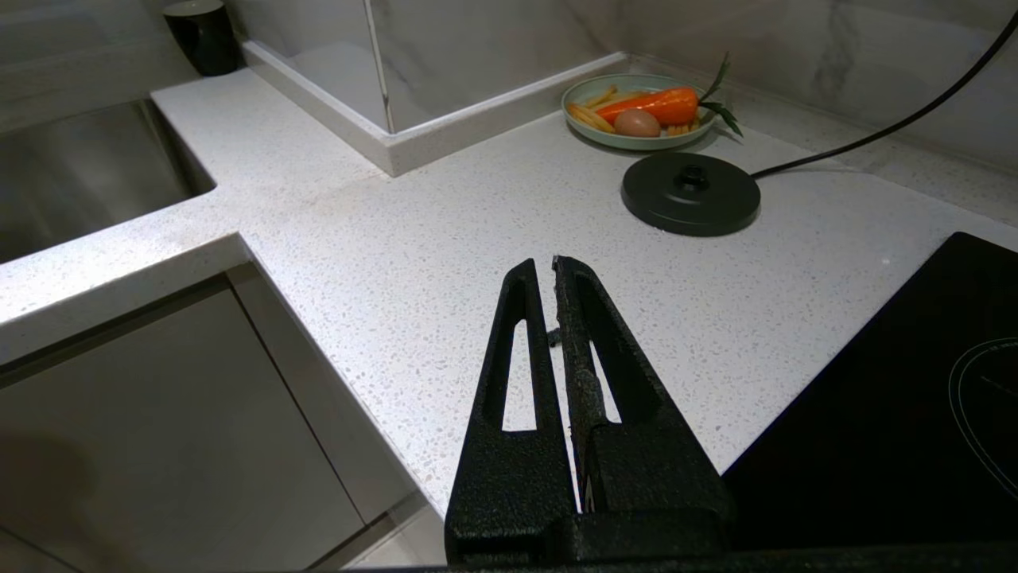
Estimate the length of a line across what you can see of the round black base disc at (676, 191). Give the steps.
Actual size ≈ 13.7 cm
Edges: (623, 184), (758, 204)
Apparent size = √((758 − 623)² + (204 − 184)²) = 136 px
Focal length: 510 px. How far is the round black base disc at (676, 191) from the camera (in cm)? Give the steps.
Distance from the camera = focal length × actual size / apparent size = 510 × 13.7 / 136 = 51.4 cm
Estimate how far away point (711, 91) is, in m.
0.628
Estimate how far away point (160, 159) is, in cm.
88.4
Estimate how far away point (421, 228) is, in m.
0.529
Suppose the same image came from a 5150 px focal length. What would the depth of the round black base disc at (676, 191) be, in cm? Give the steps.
Distance from the camera = focal length × actual size / apparent size = 5150 × 13.7 / 136 = 518.8 cm
